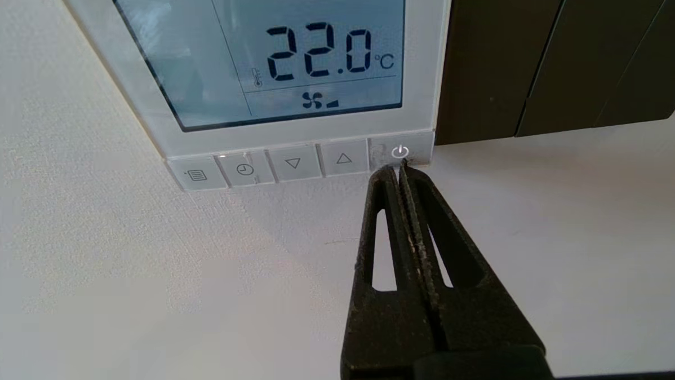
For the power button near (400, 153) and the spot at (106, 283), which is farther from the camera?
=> The spot at (106, 283)
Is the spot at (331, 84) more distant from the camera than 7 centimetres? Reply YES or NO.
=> YES
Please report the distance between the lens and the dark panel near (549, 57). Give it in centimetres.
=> 10.3 centimetres
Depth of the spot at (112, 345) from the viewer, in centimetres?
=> 22.6 centimetres
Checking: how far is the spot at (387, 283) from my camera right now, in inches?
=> 7.8 inches
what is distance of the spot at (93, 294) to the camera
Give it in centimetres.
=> 19.0 centimetres
